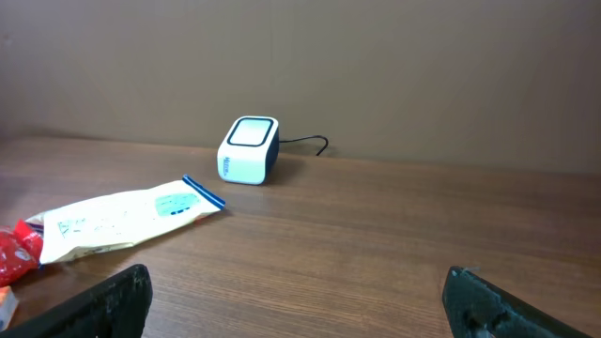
Q: Would cropping away the right half of this picture keep the white pouch in view?
A: yes
Q: Is the statement 'the white pouch is to the right of the gripper, as the camera sees it' true or false?
A: false
